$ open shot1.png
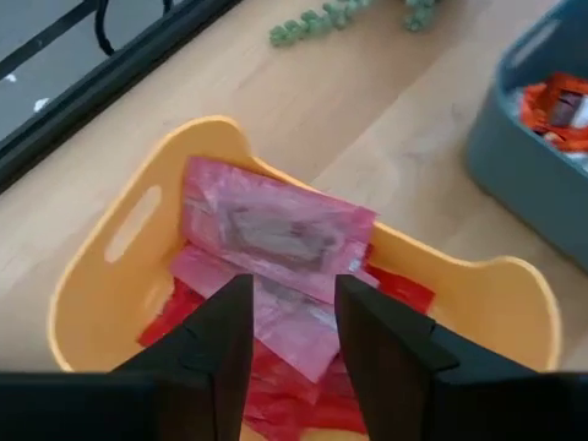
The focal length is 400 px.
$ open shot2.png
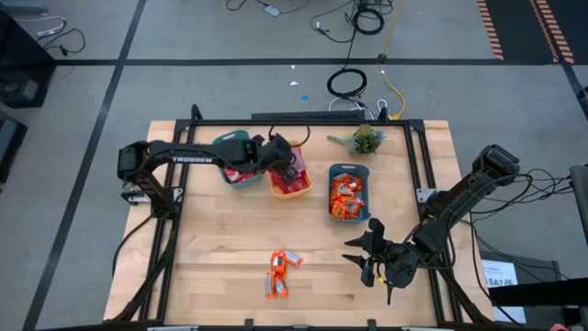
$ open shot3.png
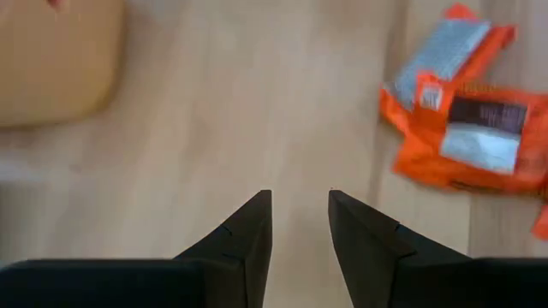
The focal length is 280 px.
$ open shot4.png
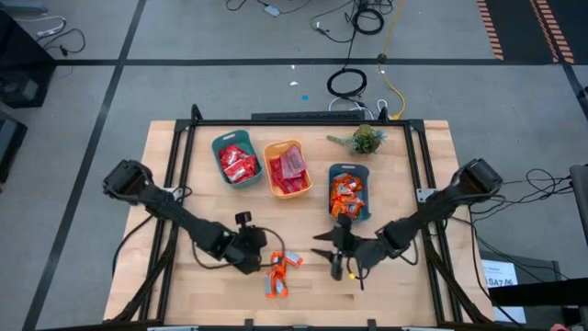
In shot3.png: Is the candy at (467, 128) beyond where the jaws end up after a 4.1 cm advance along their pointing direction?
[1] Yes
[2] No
[2] No
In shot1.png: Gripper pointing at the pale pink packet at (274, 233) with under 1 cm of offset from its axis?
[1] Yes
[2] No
[2] No
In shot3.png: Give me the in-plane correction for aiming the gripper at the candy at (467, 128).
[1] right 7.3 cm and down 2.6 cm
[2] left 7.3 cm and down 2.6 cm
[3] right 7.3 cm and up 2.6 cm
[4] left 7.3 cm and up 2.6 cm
[3] right 7.3 cm and up 2.6 cm
